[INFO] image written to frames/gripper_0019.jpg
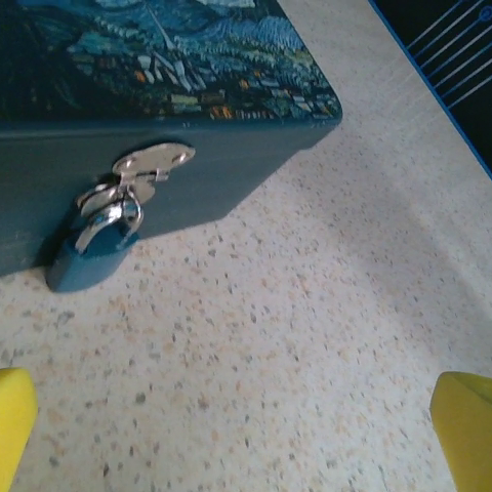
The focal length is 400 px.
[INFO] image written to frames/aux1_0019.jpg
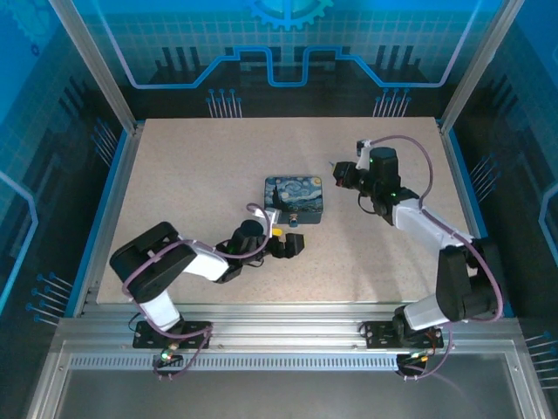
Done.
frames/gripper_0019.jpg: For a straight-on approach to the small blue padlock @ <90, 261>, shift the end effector 43 mm to the left and 14 mm up.
